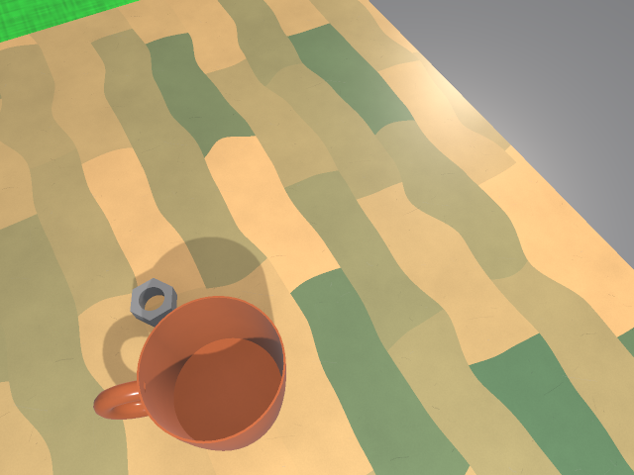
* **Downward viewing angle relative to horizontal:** 60°
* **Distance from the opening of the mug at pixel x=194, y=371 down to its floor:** 6 cm
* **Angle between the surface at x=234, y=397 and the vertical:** 90°
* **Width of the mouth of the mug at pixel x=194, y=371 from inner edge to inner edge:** 7 cm
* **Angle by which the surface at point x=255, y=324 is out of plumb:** 2°
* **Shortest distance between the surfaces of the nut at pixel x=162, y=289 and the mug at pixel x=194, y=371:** 3 cm
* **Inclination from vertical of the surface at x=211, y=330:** 4°
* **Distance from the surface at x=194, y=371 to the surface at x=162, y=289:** 6 cm
